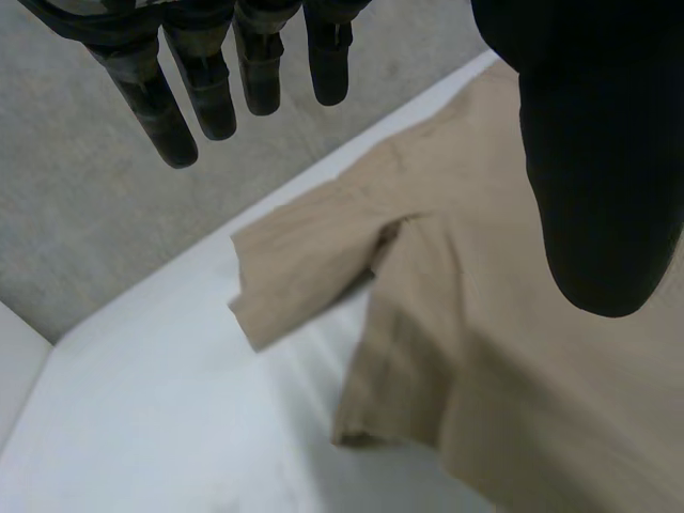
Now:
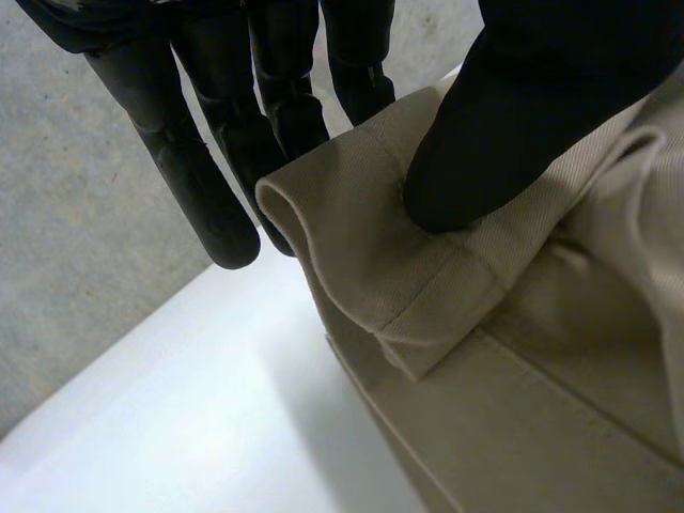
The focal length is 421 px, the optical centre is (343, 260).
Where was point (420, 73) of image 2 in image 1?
[382, 103]
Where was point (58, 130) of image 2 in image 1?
[116, 130]
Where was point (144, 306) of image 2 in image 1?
[164, 256]
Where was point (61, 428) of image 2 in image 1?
[108, 328]
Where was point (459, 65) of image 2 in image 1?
[412, 100]
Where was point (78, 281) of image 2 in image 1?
[120, 234]
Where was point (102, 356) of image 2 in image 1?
[132, 288]
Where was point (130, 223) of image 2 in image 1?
[159, 198]
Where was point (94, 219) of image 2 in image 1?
[135, 192]
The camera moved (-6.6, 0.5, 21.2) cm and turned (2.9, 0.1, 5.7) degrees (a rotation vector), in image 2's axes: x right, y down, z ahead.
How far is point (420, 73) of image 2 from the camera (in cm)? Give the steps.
Match in image 1: (382, 103)
Lens distortion: small
Corrected for the turn = (382, 103) rotated by (-2.9, -0.1, -5.7) degrees = (366, 124)
Disparity in x = 366 - 420 = -54 px
Pixels from centre = 366 - 343 = 23 px
Depth = (focal length × move right - pixels from centre × move ahead) / disparity = (421 × (-6.6) - 23 × 21.2) / (-54) = (-2778.6 - 487.6) / (-54) = -3266.2 / (-54) = 60.5 cm
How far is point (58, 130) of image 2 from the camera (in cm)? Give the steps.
Match in image 1: (116, 130)
Lens distortion: small
Corrected for the turn = (116, 130) rotated by (-2.9, -0.1, -5.7) degrees = (107, 176)
Disparity in x = 107 - 58 = 49 px
Pixels from centre = 107 - 343 = -236 px
Depth = (focal length × move right - pixels from centre × move ahead) / disparity = (421 × (-6.6) - (-236) × 21.2) / 49 = (-2778.6 - (-5003.2)) / 49 = 2224.6 / 49 = 45.4 cm
